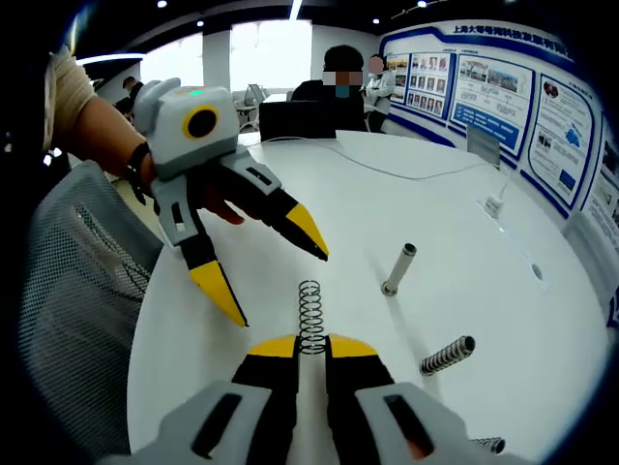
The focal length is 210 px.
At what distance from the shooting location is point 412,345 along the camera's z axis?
0.143 metres

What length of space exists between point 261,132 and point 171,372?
0.565m

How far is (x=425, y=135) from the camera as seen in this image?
255.5cm

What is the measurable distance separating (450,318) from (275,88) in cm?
471.3

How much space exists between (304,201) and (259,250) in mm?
109

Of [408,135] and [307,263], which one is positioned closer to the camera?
[307,263]

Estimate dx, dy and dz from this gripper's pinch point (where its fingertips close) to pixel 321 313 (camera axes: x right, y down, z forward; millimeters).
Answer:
(3, 0, 38)

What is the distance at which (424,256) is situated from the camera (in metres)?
0.220

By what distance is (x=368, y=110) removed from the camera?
1797mm

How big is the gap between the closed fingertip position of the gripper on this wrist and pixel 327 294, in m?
0.058

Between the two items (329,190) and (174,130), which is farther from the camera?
(329,190)

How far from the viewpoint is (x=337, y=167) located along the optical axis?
1.285ft

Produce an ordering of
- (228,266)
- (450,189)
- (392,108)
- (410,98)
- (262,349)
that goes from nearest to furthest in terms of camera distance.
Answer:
(262,349) < (228,266) < (450,189) < (410,98) < (392,108)

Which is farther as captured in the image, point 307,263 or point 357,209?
point 357,209

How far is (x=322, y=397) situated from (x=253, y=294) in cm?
10.8

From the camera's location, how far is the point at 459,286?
7.32 inches

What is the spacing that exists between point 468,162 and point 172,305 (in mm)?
948

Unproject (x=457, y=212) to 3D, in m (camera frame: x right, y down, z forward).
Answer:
(0.262, -0.049, 0.300)

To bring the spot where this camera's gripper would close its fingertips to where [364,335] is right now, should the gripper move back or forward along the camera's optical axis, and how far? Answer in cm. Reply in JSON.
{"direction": "forward", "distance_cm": 2.6}

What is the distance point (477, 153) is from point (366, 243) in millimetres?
1448

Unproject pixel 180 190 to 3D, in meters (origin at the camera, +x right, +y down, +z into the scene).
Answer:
(-0.096, -0.036, 0.122)

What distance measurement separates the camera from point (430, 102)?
2.166 m

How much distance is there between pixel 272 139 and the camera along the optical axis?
0.518m

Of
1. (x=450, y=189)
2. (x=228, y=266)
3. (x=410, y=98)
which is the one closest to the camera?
(x=228, y=266)

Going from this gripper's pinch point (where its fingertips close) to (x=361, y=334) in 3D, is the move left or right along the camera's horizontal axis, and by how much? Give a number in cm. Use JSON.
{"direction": "right", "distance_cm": 3.5}

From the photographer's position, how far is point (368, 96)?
1.835m

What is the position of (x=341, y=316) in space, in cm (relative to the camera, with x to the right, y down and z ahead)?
(2.5, 6.5, 16.5)
